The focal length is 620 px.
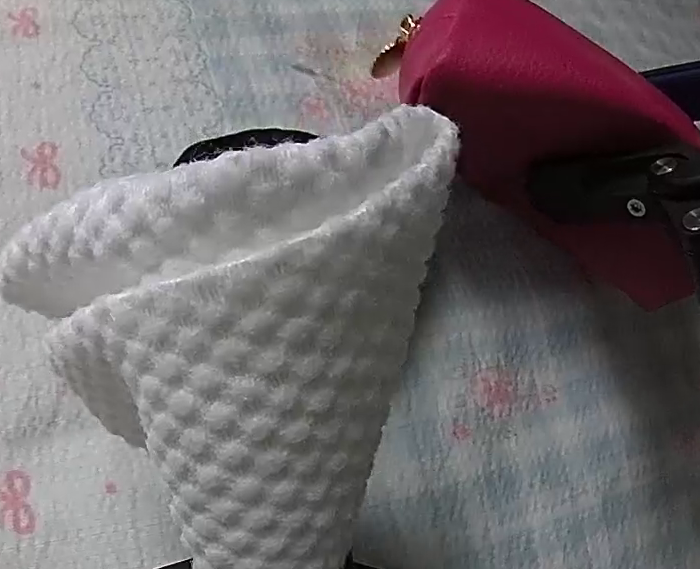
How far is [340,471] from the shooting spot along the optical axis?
2.88 inches

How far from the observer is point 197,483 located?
2.76 inches

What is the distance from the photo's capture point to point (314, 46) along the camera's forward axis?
7.78 inches

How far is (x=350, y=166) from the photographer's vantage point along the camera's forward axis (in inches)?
2.74

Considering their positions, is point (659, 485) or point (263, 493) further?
point (659, 485)

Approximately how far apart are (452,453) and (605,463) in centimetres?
5.1

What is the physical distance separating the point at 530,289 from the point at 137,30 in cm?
14.8

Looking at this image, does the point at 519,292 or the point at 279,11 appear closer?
the point at 519,292

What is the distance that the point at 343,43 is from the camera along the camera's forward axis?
202 mm

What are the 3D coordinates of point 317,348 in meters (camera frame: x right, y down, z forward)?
(-0.004, 0.007, 0.067)

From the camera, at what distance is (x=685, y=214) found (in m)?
0.118

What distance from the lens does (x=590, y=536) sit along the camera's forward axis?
15.6 cm

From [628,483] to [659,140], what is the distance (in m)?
0.099

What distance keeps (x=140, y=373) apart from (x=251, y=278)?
0.018 metres

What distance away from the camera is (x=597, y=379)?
175 mm

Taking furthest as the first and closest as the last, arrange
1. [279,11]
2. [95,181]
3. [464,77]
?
1. [279,11]
2. [95,181]
3. [464,77]

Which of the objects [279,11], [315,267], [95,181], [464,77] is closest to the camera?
[315,267]

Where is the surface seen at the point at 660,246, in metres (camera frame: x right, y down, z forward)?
(0.084, -0.012, 0.151)

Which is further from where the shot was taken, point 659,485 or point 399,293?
point 659,485

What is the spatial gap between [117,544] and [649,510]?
15.2 centimetres

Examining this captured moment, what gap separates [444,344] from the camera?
0.165 meters

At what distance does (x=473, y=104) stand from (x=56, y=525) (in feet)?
0.459

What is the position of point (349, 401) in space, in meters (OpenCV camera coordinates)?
(0.000, 0.014, 0.071)
